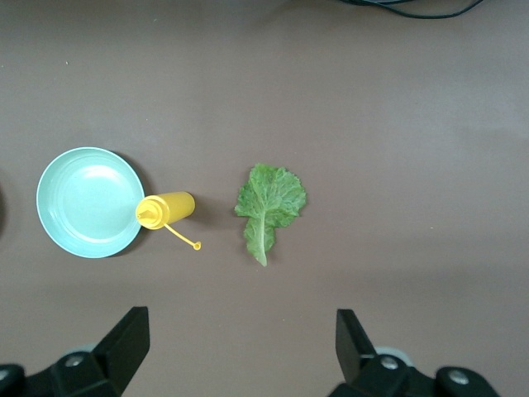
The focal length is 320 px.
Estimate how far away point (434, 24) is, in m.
0.53
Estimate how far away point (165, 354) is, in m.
0.61
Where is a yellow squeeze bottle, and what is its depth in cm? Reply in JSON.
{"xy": [160, 210], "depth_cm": 43.4}
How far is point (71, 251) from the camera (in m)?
0.58
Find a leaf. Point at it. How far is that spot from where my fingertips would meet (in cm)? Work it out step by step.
Where the fingertips would meet: at (245, 316), depth ≈ 16.4 cm
Leaf: at (273, 198), depth ≈ 55.3 cm
Ahead = object depth - fingertip depth = 55.3 - 16.4 = 38.9 cm
Right of the fingertips ≈ 2.2 cm
Down from the fingertips ≈ -6.3 cm
Total distance = √(ahead² + right² + down²) = √(38.9² + 2.2² + (-6.3)²) = 39.5 cm
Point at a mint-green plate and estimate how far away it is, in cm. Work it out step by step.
Position in the image: (88, 190)
Opposite edges: (90, 147), (90, 257)
Size in the image = 257 - 147 = 110 px
Actual size ≈ 19.9 cm
Distance from the camera = focal length × actual size / size in the image = 320 × 19.9 / 110 = 57.9 cm
